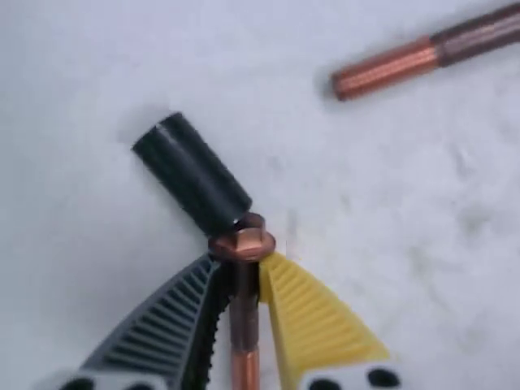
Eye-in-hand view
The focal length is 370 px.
The estimated width of the loose sleeve is 0.7 inches.
The tabletop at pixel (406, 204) and the bolt at pixel (242, 342) are 2.8 inches apart.
Along the camera's viewing axis, the loose sleeve is 4.4 inches out.
The longest side of the loose sleeve is approximately 1.5 inches.
